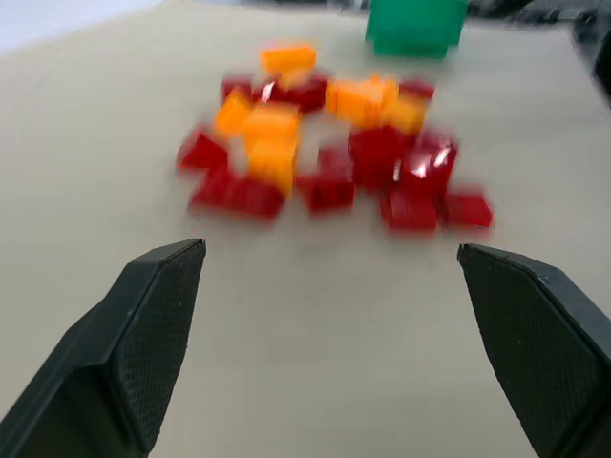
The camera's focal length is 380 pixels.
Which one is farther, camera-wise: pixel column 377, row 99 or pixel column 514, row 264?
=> pixel column 377, row 99
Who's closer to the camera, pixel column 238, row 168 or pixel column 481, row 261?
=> pixel column 481, row 261
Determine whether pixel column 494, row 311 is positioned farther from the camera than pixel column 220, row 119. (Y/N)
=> N.
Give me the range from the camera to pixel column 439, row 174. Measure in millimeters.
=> 234
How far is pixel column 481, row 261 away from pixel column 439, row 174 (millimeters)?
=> 157
